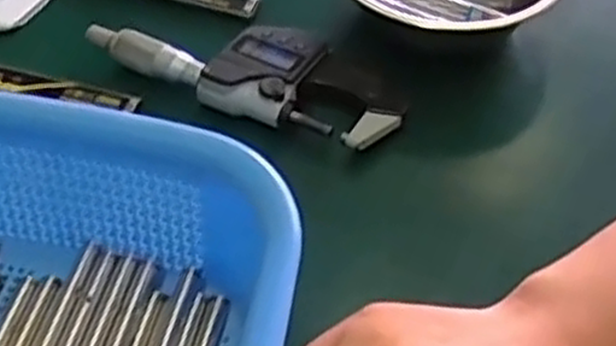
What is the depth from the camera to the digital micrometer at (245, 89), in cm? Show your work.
Edge pixels: (85, 30), (405, 114)
Actual span across the view ≈ 15.8 cm
Span in pixels = √((405 - 85)² + (114 - 30)²) = 331 px
Focal length ≈ 860 px
Distance from the camera = focal length × actual span / span in pixels = 860 × 15.8 / 331 = 41.1 cm
